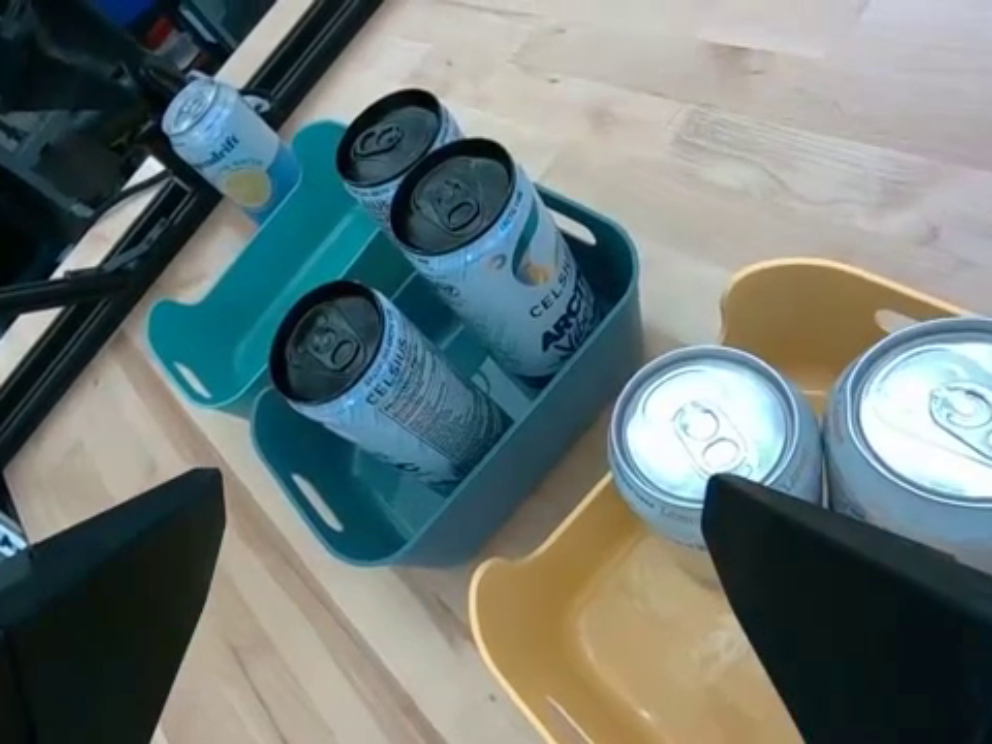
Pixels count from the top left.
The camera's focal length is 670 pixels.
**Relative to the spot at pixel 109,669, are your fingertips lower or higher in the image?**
higher

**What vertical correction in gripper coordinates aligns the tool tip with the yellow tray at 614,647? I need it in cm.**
16.8 cm down

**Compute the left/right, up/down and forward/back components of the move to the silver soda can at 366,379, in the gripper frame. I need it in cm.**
2.4 cm to the left / 3.2 cm down / 13.5 cm forward

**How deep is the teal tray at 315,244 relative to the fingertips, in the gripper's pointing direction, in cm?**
~43.5 cm

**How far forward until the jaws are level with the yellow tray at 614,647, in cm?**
~14.7 cm

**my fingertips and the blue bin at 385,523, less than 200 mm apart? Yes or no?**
no

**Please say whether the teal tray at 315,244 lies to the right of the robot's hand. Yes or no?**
no

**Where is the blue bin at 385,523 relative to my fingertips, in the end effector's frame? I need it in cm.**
2.1 cm to the left / 16.1 cm down / 23.9 cm forward

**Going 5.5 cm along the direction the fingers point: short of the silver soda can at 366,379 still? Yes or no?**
yes

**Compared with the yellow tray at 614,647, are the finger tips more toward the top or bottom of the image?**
top

